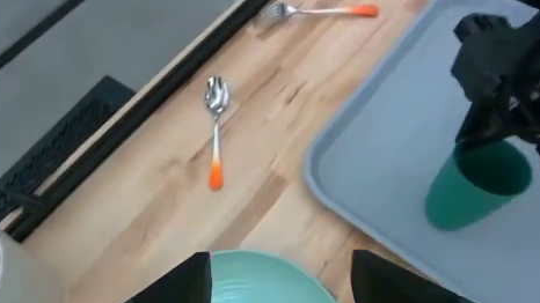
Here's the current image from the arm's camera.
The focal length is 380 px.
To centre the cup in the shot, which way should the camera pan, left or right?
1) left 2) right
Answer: 2
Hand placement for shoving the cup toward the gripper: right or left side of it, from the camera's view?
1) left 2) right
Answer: 2
